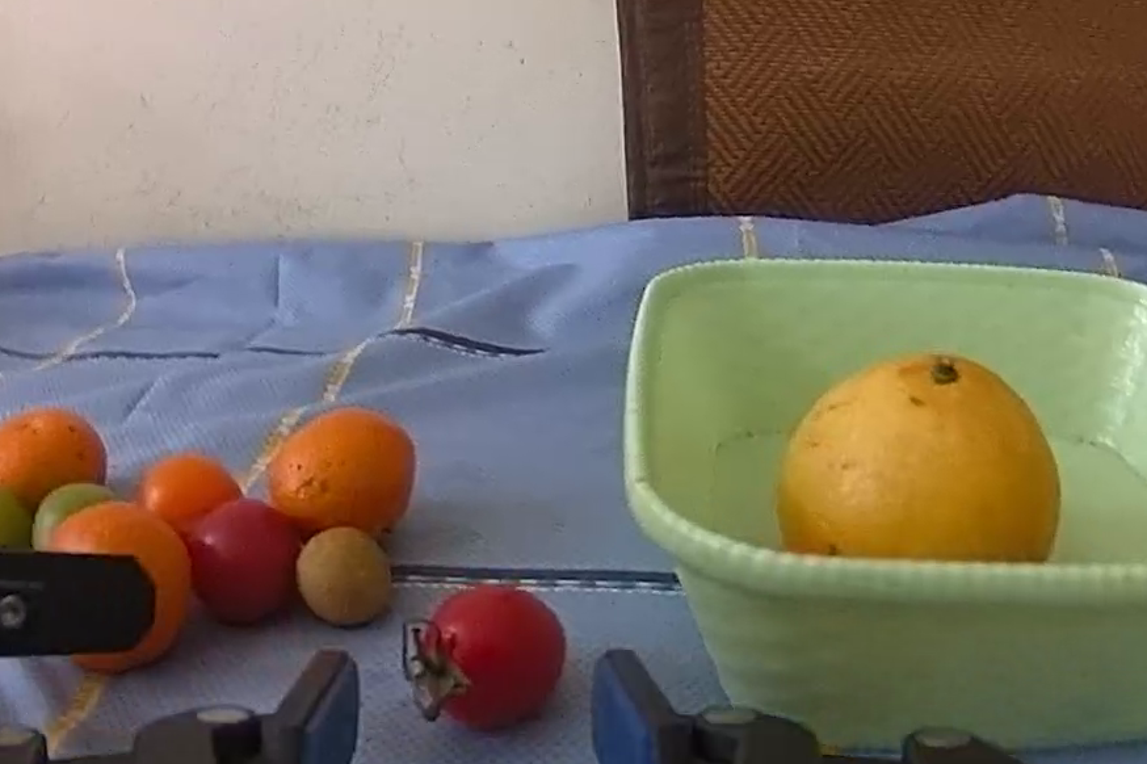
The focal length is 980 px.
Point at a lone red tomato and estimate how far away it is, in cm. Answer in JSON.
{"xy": [491, 657], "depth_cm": 17.8}
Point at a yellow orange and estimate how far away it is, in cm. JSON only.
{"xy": [917, 460], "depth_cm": 17.2}
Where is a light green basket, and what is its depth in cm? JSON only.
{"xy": [1016, 597], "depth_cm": 12.8}
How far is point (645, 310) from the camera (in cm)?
24.6
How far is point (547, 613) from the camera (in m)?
0.187
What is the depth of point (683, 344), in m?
0.268
